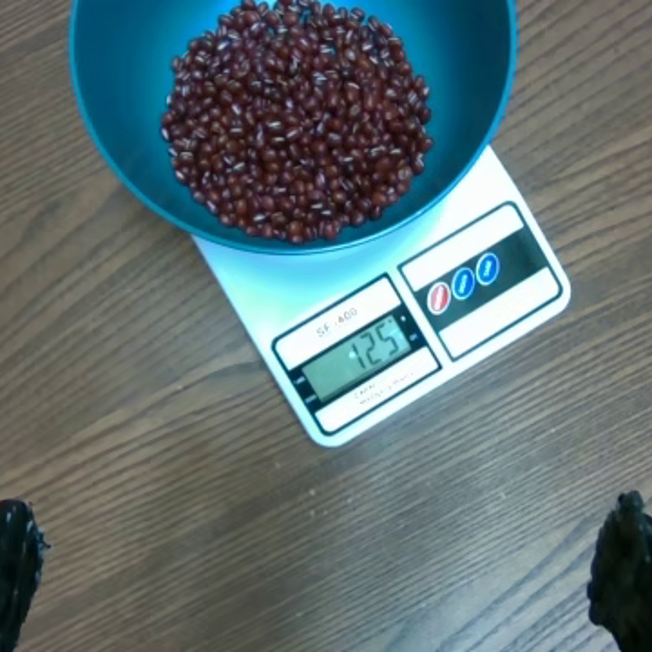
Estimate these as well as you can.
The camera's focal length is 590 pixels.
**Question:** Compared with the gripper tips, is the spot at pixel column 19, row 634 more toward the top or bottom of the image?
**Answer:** bottom

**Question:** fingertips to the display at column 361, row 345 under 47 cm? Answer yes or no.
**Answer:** yes

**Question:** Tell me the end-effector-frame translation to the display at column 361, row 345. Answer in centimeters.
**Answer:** right by 1.7 cm, then down by 6.5 cm, then forward by 18.9 cm

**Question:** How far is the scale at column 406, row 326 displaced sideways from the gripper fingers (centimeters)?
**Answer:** right by 4.0 cm

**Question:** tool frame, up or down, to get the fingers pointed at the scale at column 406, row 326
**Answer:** down

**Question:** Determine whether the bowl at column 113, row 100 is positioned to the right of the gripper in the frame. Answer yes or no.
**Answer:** no

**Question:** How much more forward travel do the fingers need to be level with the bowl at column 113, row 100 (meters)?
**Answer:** ~0.183 m

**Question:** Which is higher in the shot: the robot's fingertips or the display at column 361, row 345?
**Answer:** the display at column 361, row 345

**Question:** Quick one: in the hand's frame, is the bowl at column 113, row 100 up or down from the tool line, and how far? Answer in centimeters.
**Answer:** up by 5.0 cm

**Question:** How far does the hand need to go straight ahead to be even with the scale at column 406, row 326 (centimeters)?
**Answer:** ~19.3 cm

